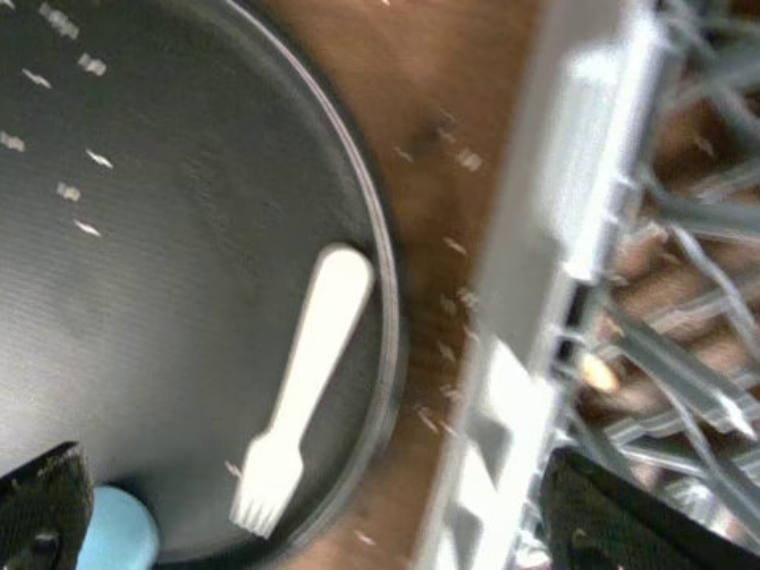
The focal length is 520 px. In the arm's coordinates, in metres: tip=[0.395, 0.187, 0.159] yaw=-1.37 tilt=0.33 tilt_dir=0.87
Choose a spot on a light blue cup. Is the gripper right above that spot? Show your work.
Light blue cup: at (121, 539)
Where the gripper would land: (378, 303)
Gap right in the image ~ -0.141 m
Gap up in the image ~ -0.144 m
Image right, in the arm's axes = (cos(yaw), sin(yaw)) = (cos(-1.37), sin(-1.37)) = (0.199, -0.980)
Image up, in the arm's axes = (-sin(yaw), cos(yaw)) = (0.980, 0.199)
Move = gap right * image right + gap up * image up = -0.141 * (0.199, -0.980) + (-0.144) * (0.980, 0.199) = (-0.169, 0.110) m
New position = tip + move = (0.395, 0.187) + (-0.169, 0.110) = (0.226, 0.297) m
Length of the move = sqrt((-0.169)**2 + 0.110**2) = 0.202 m
Lined up (within 0.02 m)? 0.202 >= 0.02, so no
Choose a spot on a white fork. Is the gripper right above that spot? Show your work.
White fork: at (342, 269)
Where the gripper would land: (378, 303)
Gap right in the image ~ -0.017 m
Gap up in the image ~ 0.016 m
Image right, in the arm's axes = (cos(yaw), sin(yaw)) = (cos(-1.37), sin(-1.37)) = (0.199, -0.980)
Image up, in the arm's axes = (-sin(yaw), cos(yaw)) = (0.980, 0.199)
Move = gap right * image right + gap up * image up = -0.017 * (0.199, -0.980) + 0.016 * (0.980, 0.199) = (0.012, 0.020) m
New position = tip + move = (0.395, 0.187) + (0.012, 0.020) = (0.407, 0.207) m
Length of the move = sqrt(0.012**2 + 0.020**2) = 0.023 m
Lined up (within 0.02 m)? 0.023 >= 0.02, so no
